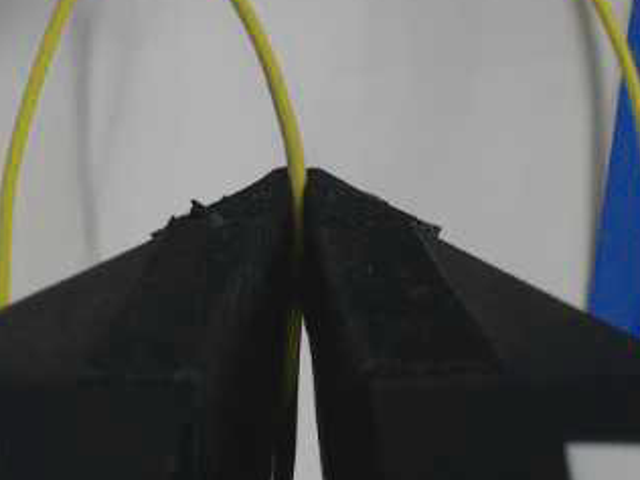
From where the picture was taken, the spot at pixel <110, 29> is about 0.222 metres away.
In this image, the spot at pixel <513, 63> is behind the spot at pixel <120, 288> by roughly 0.124 metres.
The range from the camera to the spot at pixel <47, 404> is 0.077 metres.
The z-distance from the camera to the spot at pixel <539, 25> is 0.227 metres.
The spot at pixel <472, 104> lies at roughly 0.230 metres from the camera.
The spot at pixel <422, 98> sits 0.229 metres from the camera.
